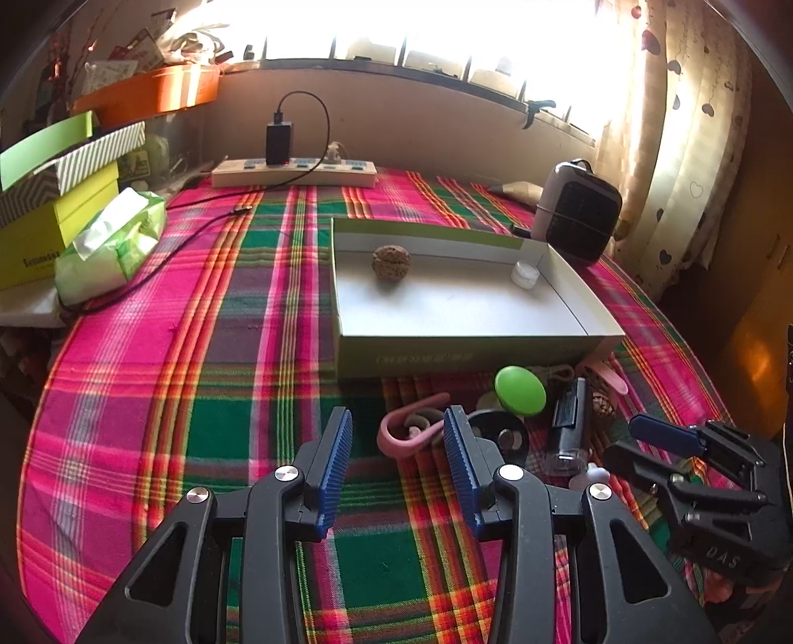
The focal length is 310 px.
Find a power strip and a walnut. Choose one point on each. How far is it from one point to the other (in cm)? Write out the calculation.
Power strip: pixel (241, 171), depth ≈ 35.6 cm
Walnut: pixel (389, 260), depth ≈ 23.3 cm
Offset in the image plane ≈ 28.7 cm
Depth offset = 35.6 − 23.3 = 12.3 cm
Straight-line distance = √(offset in the image plane² + depth offset²) = √(28.7² + 12.3²) = 31.2 cm
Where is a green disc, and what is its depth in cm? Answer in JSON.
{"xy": [519, 390], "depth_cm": 15.7}
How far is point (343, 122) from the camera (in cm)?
49.2
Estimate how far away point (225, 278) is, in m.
0.221
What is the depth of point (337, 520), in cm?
12.2
